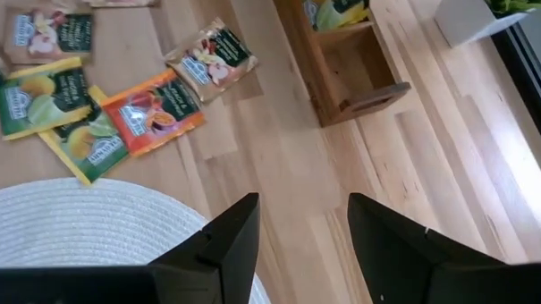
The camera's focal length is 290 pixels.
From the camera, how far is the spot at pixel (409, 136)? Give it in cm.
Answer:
approximately 32.2 centimetres
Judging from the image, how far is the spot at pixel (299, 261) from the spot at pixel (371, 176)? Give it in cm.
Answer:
approximately 11.6 centimetres
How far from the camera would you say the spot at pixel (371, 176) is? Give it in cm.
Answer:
approximately 30.5 centimetres
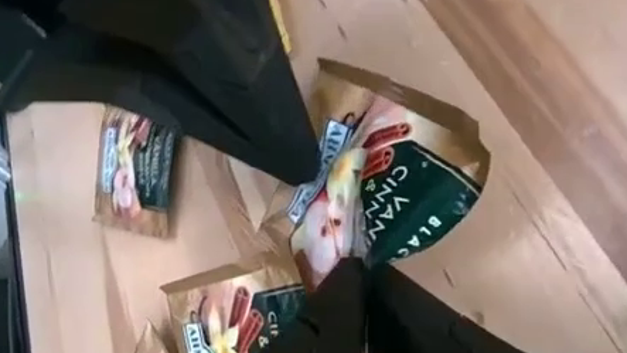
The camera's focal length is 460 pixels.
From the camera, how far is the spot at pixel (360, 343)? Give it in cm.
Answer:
approximately 6.6 centimetres
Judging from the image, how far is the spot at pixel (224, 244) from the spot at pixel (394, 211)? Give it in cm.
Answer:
approximately 7.1 centimetres
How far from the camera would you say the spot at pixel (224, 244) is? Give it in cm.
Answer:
approximately 15.8 centimetres
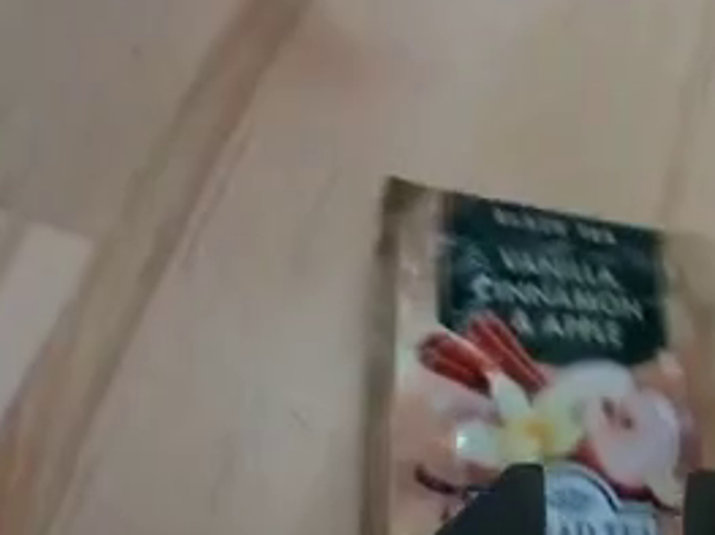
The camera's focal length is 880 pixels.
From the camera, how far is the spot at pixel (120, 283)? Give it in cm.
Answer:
approximately 14.3 centimetres
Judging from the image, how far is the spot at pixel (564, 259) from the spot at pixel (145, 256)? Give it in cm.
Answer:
approximately 6.8 centimetres
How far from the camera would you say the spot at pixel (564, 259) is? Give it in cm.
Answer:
approximately 15.3 centimetres
